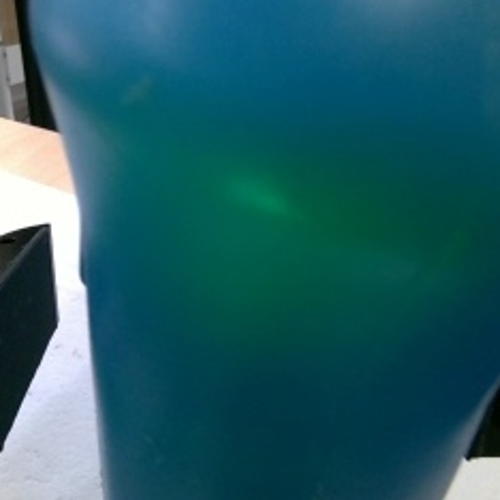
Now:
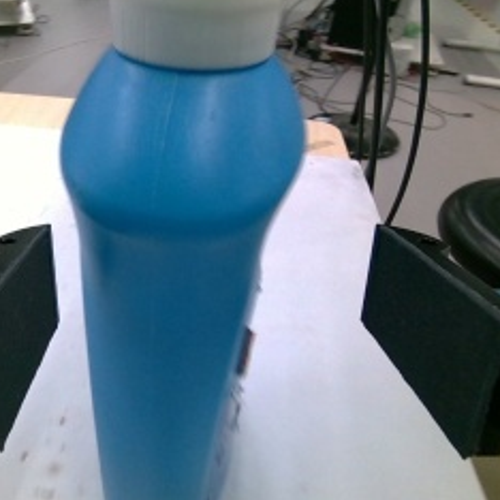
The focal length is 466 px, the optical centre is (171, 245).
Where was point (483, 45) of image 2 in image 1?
out of view
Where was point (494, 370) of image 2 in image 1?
on the gripper
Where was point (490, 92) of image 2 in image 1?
out of view
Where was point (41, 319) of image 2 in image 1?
on the gripper
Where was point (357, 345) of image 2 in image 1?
out of view
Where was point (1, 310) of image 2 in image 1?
on the gripper
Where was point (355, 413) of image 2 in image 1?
out of view
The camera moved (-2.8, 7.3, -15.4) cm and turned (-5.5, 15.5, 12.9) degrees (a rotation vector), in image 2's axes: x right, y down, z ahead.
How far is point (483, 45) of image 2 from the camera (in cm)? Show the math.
In image 1: out of view, so can't triangulate
Depth by eye ≈ 314.4 cm
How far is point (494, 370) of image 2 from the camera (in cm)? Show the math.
In image 1: it moves with the camera, so can't triangulate
Depth by eye ≈ 7.0 cm
